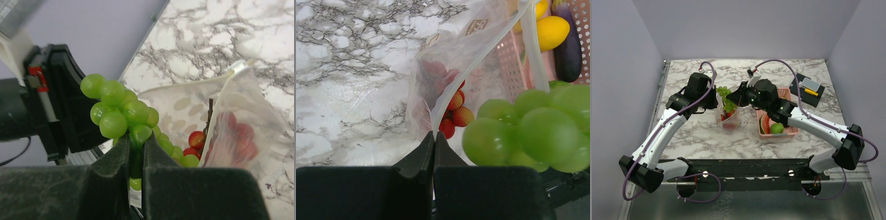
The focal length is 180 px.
How far into the scene is the grapes at (117, 110), counting from the camera? Roughly 13.3cm.
How far into the scene is pixel (162, 6), counting from the camera? Roughly 68.2cm.
How far into the scene is pixel (74, 138), counting from the camera? Roughly 17.5cm.
